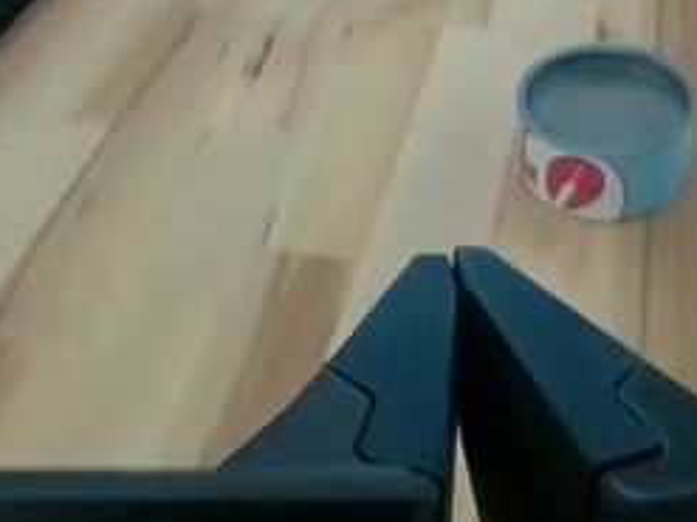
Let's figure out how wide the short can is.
6.0 centimetres.
